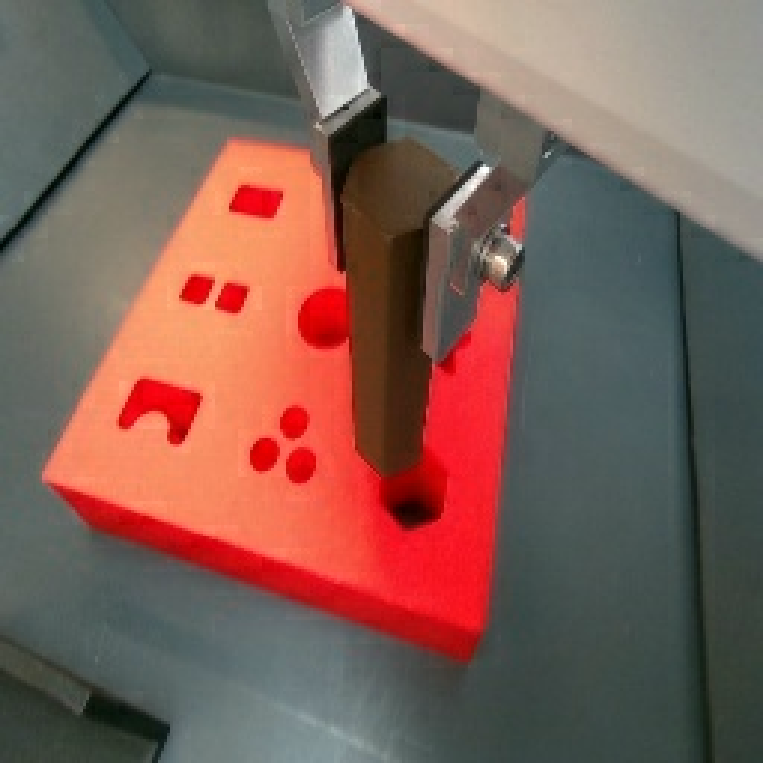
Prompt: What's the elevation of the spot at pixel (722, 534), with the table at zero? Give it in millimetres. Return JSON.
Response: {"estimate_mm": 18}

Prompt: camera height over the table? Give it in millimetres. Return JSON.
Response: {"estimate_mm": 258}

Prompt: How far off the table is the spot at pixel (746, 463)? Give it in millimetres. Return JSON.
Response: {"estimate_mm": 31}

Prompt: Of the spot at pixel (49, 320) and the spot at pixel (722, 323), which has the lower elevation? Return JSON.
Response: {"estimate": "spot at pixel (49, 320)"}

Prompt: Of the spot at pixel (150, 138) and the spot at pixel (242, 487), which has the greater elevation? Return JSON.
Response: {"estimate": "spot at pixel (242, 487)"}

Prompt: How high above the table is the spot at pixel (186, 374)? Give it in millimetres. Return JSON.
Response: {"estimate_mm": 49}

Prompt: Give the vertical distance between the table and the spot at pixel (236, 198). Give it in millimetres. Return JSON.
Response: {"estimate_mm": 46}

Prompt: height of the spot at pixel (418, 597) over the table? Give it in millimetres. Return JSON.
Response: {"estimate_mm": 49}

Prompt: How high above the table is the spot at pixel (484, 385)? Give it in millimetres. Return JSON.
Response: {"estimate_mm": 49}

